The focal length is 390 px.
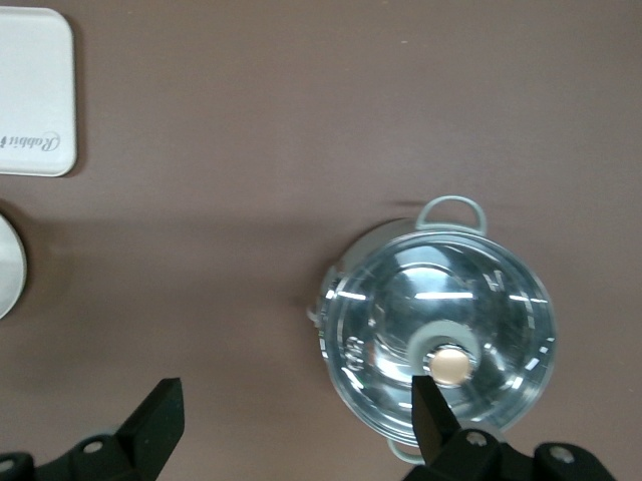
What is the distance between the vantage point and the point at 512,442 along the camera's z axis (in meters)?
0.561

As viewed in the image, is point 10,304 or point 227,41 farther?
point 10,304

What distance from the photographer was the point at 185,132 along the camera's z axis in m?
0.531

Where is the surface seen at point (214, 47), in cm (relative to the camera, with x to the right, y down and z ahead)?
(-14.6, -26.0, 51.4)

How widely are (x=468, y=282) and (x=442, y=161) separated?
0.161 meters

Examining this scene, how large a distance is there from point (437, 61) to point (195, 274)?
0.438 meters

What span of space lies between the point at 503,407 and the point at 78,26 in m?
0.716

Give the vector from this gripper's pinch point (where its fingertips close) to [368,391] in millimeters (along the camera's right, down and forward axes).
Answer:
(62, 108, 272)

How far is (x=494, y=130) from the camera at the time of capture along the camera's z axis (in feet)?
1.659

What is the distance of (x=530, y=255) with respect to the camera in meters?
0.524

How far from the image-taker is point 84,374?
0.590 metres

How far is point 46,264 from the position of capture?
57.0cm

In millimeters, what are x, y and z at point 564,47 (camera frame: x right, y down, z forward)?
(305, -247, 487)

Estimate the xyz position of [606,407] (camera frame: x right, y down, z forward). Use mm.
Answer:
(401, 234, 545)

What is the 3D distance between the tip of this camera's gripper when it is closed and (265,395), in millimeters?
452

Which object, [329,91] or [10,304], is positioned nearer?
[329,91]

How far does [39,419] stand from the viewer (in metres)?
0.604

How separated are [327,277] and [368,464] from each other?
306 millimetres

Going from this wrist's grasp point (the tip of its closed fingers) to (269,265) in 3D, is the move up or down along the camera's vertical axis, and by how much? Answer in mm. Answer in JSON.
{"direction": "up", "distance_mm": 27}

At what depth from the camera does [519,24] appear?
1.598 ft

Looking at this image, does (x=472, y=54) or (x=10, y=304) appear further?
(x=10, y=304)

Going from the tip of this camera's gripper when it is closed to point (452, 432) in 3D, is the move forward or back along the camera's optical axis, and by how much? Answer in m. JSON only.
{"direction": "back", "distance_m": 0.051}

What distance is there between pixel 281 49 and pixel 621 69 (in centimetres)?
43.4

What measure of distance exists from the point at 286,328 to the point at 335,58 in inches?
14.77

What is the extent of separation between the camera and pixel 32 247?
568mm
